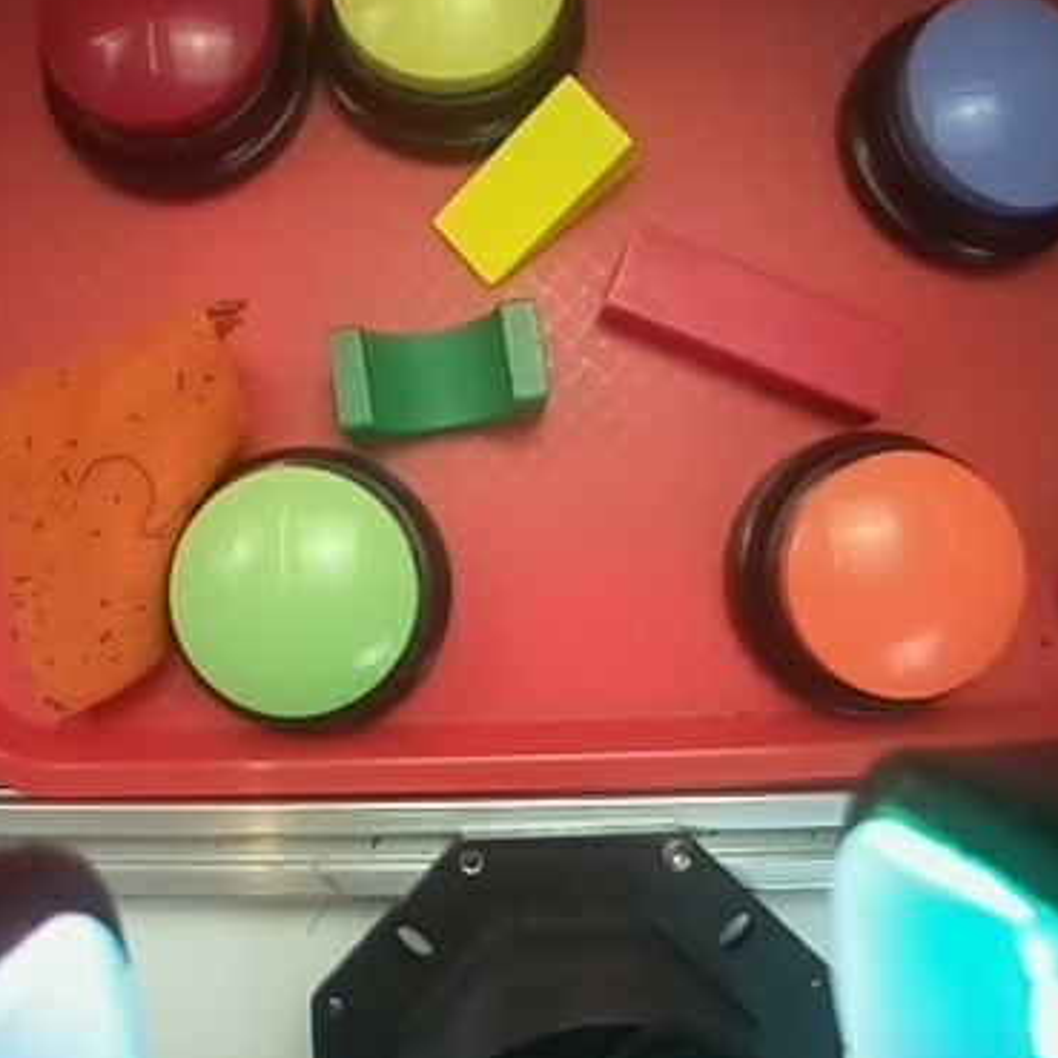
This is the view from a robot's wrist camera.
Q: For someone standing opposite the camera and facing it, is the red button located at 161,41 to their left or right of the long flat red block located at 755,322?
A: right
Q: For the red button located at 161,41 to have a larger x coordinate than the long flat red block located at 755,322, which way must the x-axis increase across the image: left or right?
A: left
